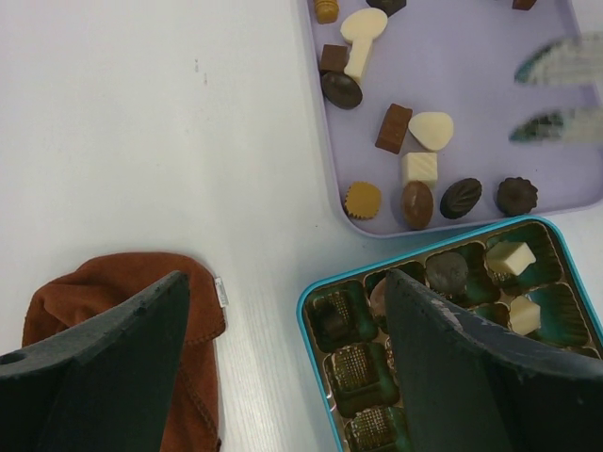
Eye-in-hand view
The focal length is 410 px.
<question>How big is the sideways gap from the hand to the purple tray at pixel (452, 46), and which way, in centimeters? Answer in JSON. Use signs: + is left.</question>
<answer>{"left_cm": -14.3}</answer>
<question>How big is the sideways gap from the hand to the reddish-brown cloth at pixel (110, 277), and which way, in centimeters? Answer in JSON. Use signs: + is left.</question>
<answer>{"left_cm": 14.1}</answer>
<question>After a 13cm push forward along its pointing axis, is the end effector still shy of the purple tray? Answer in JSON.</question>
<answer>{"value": true}</answer>
